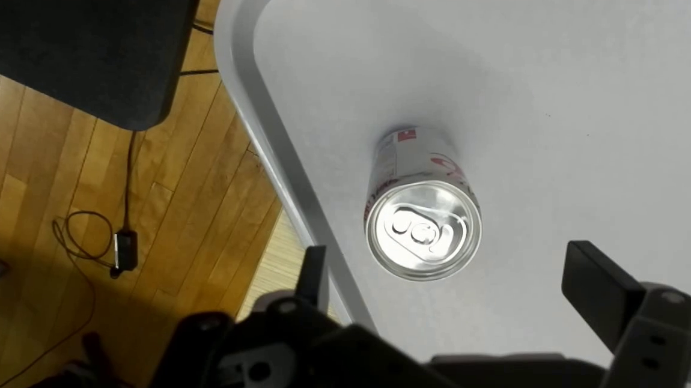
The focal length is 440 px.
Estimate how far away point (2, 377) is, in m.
1.462
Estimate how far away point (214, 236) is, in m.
1.183
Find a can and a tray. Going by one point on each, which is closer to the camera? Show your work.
Can: at (422, 223), depth ~ 20.3 cm
Tray: at (569, 90), depth ~ 27.5 cm
Comparison: 20.3 < 27.5
Closer: can
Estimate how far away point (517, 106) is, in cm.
28.1
